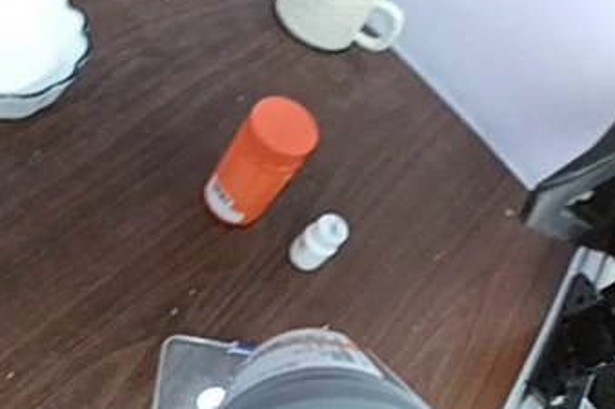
In the OpenGL convention, where the camera looks down the negative z axis, which object has a z value nearer to zero, the orange bottle at (x=275, y=139) or the cream mug?
The orange bottle
First claim: the orange bottle at (x=275, y=139) is nearer the camera than the cream mug. Second claim: the cream mug is nearer the camera than the orange bottle at (x=275, y=139). Which is true, the second claim or the first claim?
The first claim
Reading the picture downward from its upper edge, which comes last, the cream mug or the orange bottle at (x=275, y=139)?
The orange bottle
Would cropping away the left half of this picture keep the white scalloped bowl at (x=4, y=51) in view?
No
To move the white scalloped bowl at (x=4, y=51) farther from the frame's centre, would a right or left pan of the camera help?
Right
